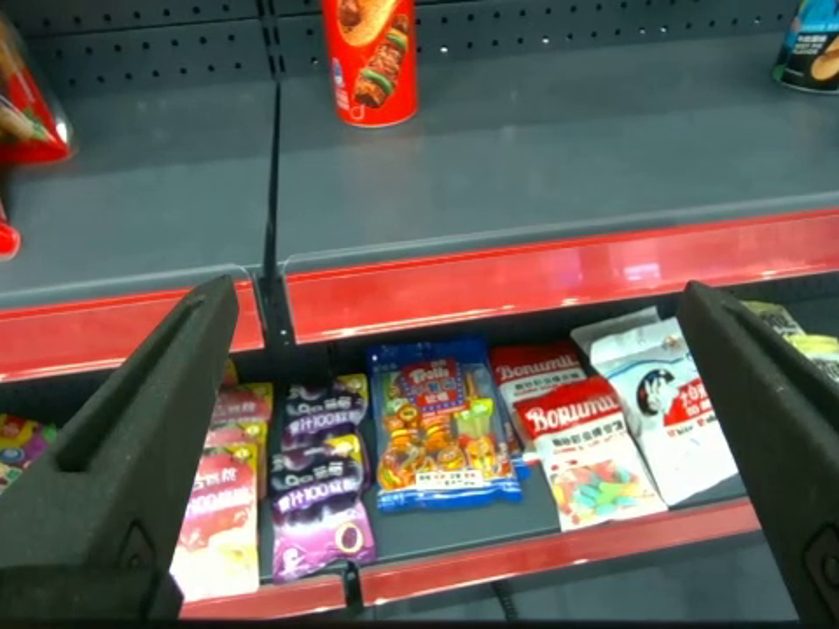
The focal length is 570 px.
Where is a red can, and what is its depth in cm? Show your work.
Position in the image: (374, 51)
Opposite edges: (331, 64), (415, 61)
Apparent span = √((415 − 331)² + (64 − 61)²) = 84 px
Physical span ≈ 6.2 cm
Distance from the camera = focal length × physical span ÷ apparent span = 570 × 6.2 ÷ 84 = 42.1 cm
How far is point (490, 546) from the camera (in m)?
0.618
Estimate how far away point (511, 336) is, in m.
0.813
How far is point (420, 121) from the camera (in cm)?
45.0
